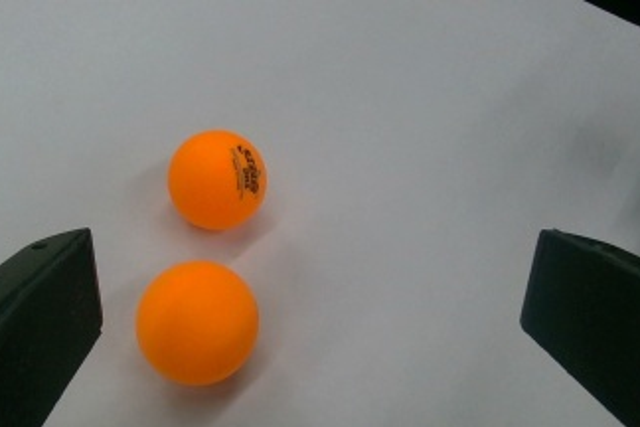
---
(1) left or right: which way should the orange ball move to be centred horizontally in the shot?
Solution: right
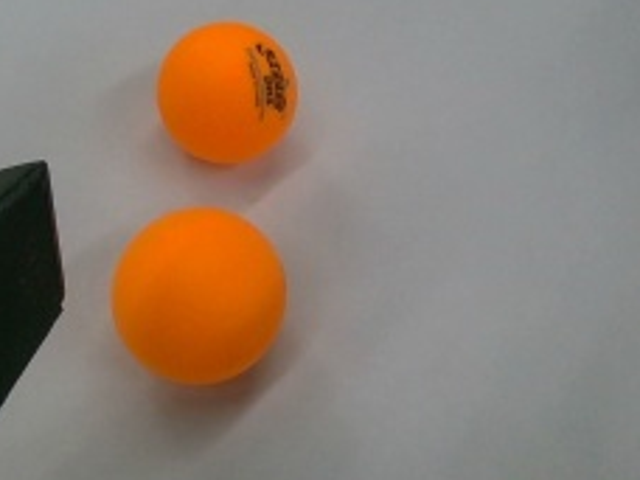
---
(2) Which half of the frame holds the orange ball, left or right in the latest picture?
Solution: left
